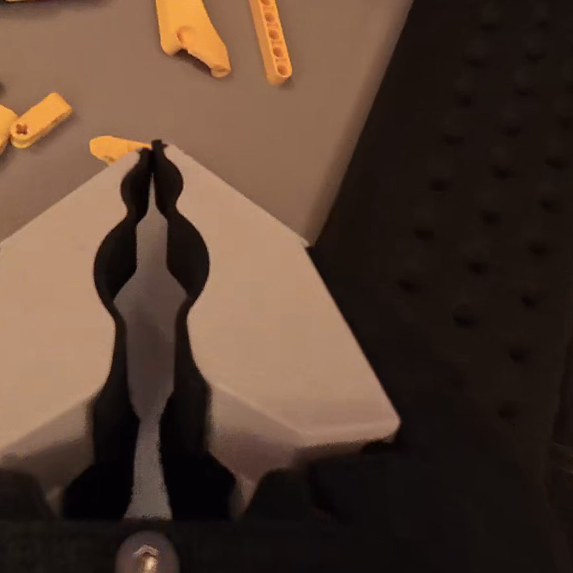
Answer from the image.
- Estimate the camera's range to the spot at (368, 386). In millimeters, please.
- 79mm
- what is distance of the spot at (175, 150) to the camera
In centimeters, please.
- 12.0cm
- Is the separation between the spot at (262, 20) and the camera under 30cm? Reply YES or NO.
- YES
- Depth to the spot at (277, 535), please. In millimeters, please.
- 58mm
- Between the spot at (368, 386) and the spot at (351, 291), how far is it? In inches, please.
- 0.8in
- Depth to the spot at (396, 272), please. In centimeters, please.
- 19.6cm
